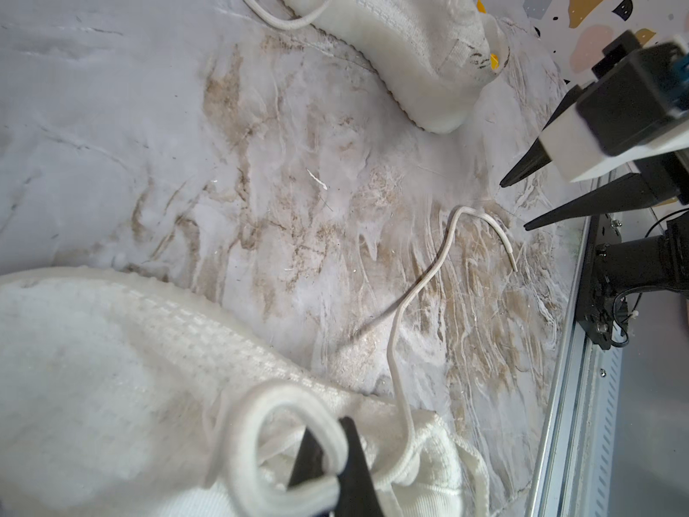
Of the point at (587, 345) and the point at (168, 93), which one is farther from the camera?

the point at (587, 345)

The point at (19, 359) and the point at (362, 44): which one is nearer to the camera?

the point at (19, 359)

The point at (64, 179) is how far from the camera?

5.0 in

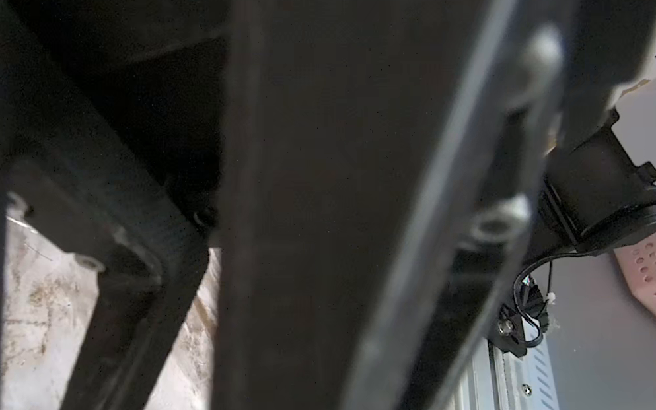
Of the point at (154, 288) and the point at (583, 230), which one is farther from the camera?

the point at (583, 230)

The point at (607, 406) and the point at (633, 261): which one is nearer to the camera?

the point at (607, 406)

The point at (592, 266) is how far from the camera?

28.9 in

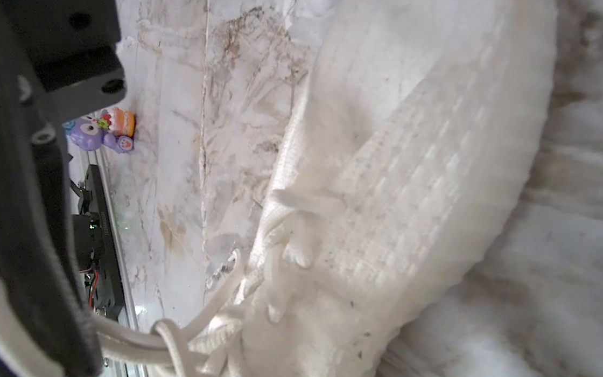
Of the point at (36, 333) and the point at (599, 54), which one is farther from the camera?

the point at (599, 54)

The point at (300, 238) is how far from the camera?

4.5 in

